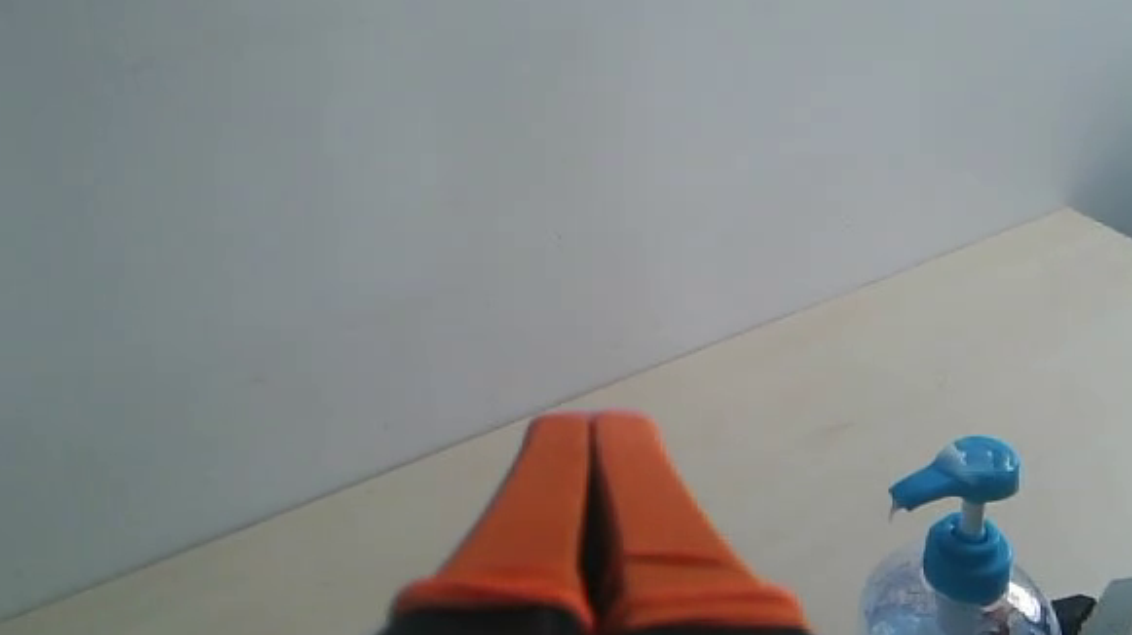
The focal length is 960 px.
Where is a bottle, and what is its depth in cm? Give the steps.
Position in the image: (961, 610)
Edges: (864, 590), (1039, 590)
Apparent size = 1039 - 864 = 175 px
Real size ≈ 8.2 cm
Depth = focal length · real size / apparent size = 960 · 8.2 / 175 = 45.0 cm
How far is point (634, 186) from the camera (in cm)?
75.3
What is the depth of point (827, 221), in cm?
89.2
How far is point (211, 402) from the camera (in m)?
0.654
